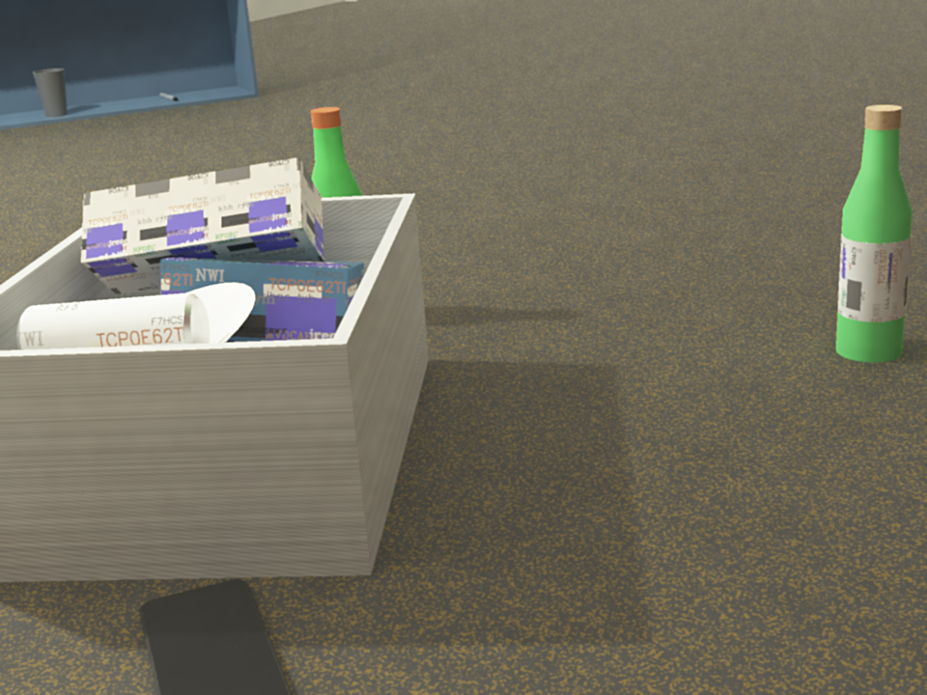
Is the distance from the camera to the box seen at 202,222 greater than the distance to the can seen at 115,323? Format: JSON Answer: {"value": true}
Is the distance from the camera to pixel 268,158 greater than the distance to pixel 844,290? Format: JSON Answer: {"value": true}
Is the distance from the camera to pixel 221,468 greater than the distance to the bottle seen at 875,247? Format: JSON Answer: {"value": false}
